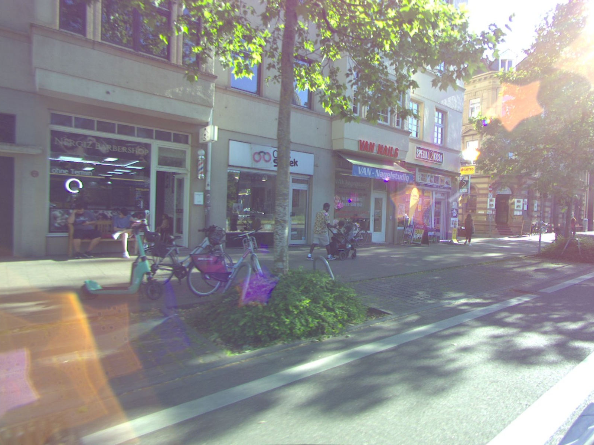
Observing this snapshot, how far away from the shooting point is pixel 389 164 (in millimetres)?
15402

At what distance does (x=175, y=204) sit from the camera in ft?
38.8

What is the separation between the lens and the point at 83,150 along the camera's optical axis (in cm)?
944

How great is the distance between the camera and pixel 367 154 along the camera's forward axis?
1551cm

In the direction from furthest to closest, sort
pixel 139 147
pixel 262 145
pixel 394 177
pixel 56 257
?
pixel 394 177, pixel 262 145, pixel 139 147, pixel 56 257

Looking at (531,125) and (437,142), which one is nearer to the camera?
(531,125)

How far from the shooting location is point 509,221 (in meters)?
31.5

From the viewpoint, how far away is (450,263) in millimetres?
11130

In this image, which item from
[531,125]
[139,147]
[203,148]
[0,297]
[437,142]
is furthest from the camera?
[437,142]

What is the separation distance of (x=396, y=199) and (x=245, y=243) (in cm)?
1155

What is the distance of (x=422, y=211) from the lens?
1852 cm

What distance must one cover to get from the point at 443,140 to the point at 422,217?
14.5 feet

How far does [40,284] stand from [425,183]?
16.2 meters

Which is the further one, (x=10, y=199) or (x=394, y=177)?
(x=394, y=177)

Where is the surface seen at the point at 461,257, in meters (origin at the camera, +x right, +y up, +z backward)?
(5.76, -1.18, -12.70)

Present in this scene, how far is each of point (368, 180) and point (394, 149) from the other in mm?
3451

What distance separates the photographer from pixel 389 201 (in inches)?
659

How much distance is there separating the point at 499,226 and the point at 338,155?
22799mm

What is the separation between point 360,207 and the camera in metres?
19.2

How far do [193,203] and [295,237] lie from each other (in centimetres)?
535

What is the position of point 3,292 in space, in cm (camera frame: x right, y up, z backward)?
(-448, -103, -581)

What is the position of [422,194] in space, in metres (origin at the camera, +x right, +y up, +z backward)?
(6.40, 1.39, -18.53)

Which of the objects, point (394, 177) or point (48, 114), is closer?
point (48, 114)
